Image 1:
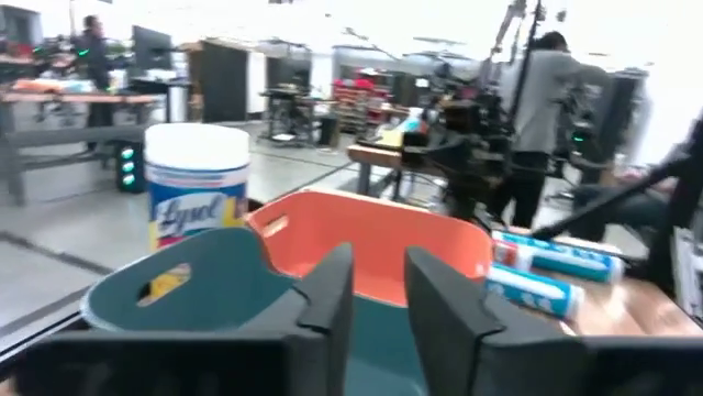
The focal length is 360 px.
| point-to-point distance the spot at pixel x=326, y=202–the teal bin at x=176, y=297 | 27.7 cm |
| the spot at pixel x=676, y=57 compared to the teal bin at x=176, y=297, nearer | The teal bin at x=176, y=297 |
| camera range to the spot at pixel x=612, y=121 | 307.4 cm |
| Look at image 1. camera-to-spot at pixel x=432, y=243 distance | 52.6 cm |
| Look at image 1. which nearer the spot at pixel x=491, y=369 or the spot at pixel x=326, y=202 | The spot at pixel x=491, y=369 |
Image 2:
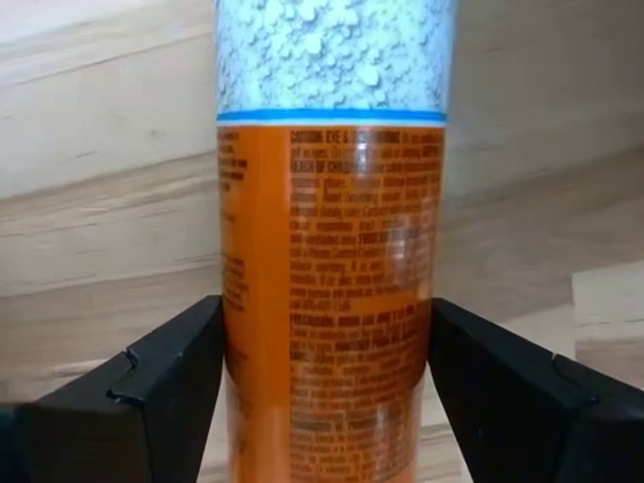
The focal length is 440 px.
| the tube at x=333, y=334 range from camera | 8.2 cm |
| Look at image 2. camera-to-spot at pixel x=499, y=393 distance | 7.6 cm |
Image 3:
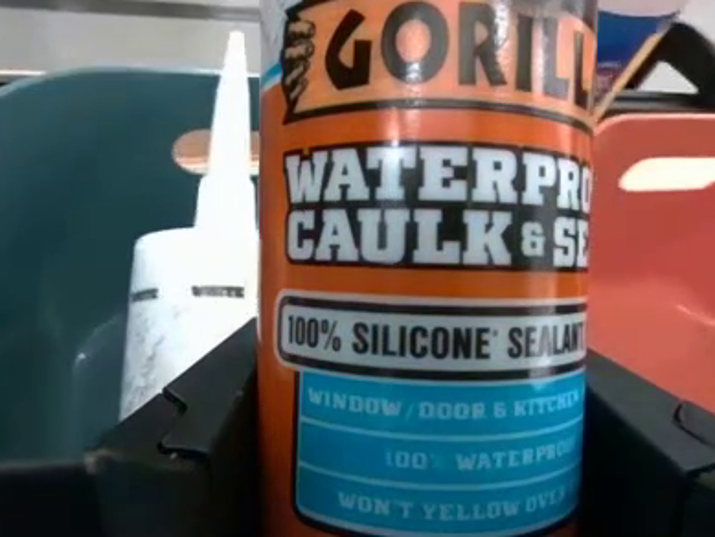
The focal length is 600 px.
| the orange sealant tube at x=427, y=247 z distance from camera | 6.4 cm |
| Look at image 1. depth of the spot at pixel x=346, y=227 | 56.5 cm |
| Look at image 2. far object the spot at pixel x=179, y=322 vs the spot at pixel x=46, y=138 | The spot at pixel x=46, y=138 |
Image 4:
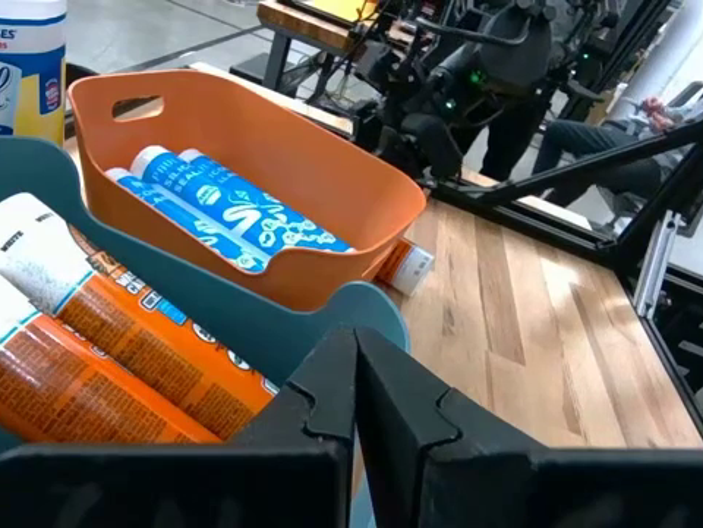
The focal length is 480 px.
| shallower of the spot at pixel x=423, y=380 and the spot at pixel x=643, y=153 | The spot at pixel x=423, y=380 |
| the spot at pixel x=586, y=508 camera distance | 3.6 cm |
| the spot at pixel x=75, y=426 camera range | 19.0 cm |
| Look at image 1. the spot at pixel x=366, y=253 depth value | 55.8 cm |
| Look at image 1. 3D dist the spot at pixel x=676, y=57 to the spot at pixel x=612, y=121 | 118.4 cm |
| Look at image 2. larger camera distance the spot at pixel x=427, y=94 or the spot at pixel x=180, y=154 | The spot at pixel x=180, y=154 |
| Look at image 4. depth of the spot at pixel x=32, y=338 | 19.3 cm |
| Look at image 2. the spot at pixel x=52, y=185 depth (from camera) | 12.3 cm |
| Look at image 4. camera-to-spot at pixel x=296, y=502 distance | 3.4 cm |
